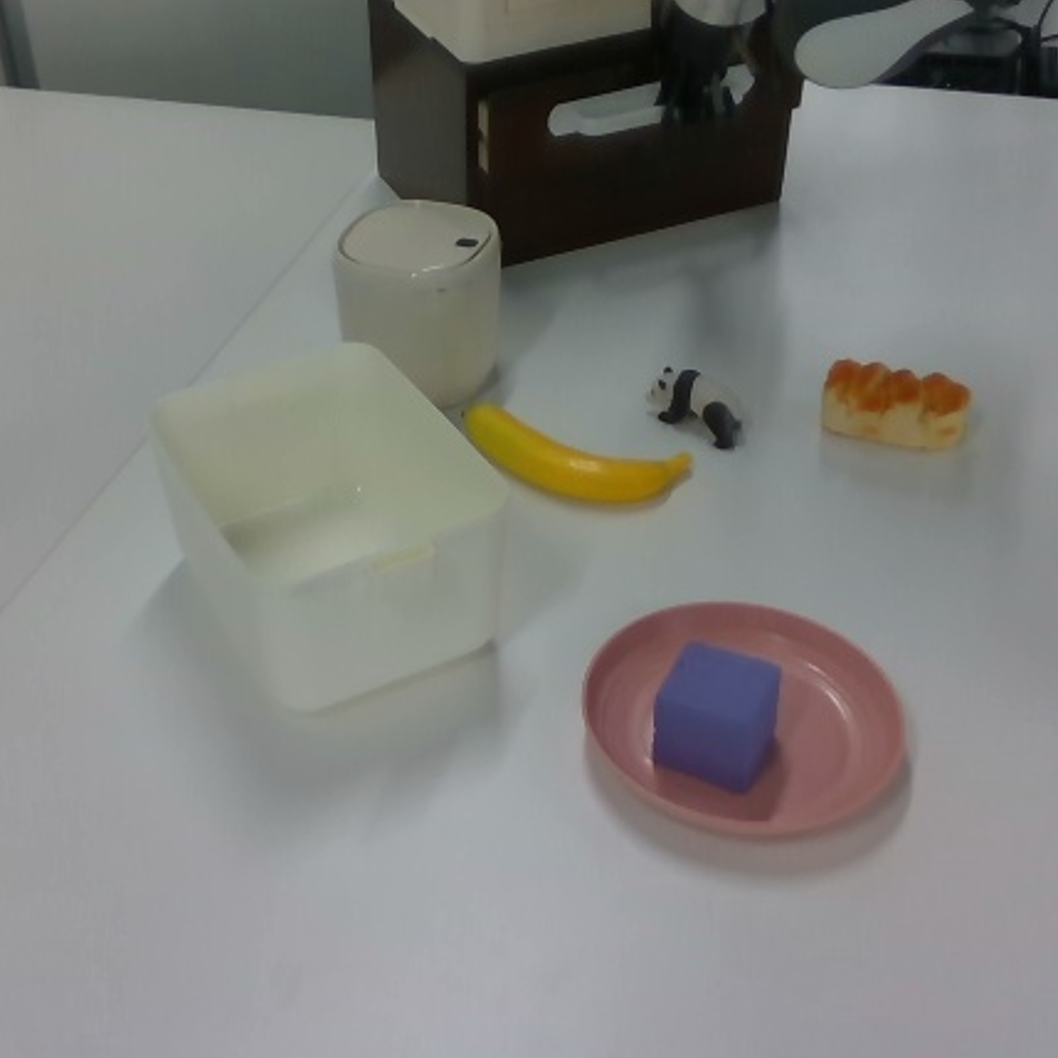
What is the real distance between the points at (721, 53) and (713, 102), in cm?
4.7
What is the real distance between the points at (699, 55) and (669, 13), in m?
0.042
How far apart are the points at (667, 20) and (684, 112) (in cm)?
10.2
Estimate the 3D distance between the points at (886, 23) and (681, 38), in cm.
23.0
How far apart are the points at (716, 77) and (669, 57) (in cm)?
5.8
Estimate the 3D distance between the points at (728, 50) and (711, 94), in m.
0.045
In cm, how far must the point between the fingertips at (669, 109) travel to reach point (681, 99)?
5.4
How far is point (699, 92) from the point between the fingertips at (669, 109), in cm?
5.7
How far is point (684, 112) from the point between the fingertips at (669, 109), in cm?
6.4
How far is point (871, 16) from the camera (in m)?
1.019
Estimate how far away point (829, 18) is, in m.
1.031
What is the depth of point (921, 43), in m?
1.033
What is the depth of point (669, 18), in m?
1.224
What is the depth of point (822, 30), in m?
1.038
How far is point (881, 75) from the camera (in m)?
1.063
